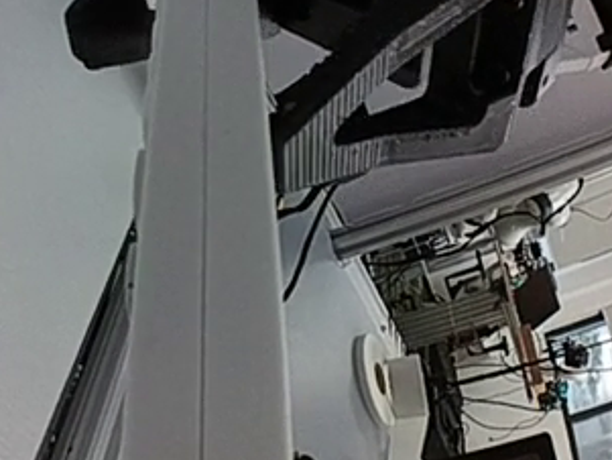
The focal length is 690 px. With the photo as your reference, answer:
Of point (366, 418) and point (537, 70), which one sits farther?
point (366, 418)

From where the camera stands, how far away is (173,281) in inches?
3.43

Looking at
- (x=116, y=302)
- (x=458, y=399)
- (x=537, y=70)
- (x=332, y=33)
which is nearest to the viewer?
(x=537, y=70)

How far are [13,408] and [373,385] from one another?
1.860ft

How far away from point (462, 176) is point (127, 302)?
0.514 metres

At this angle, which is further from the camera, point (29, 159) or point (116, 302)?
point (116, 302)

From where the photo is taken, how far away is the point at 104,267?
420 mm

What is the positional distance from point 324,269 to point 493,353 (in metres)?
2.800

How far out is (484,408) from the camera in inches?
143.73

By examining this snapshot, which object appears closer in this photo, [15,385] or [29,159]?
[15,385]

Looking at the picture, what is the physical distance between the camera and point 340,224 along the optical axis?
0.897 meters

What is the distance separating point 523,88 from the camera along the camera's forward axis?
0.568ft

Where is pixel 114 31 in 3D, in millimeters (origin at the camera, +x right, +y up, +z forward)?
(-47, 49, 162)

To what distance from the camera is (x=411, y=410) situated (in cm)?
85.8

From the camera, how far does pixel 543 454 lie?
1.710 m

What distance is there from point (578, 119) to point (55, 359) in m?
0.641

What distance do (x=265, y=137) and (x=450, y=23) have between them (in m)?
0.055

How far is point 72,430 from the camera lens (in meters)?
0.341

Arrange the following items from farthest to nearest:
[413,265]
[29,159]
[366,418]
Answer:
[413,265] > [366,418] > [29,159]

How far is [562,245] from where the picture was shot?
18.391 ft

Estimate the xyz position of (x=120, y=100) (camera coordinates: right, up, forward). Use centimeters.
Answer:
(-13.9, 9.6, 50.1)

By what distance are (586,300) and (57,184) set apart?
19.410 feet

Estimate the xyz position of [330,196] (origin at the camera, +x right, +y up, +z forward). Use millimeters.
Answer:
(30, 41, 847)
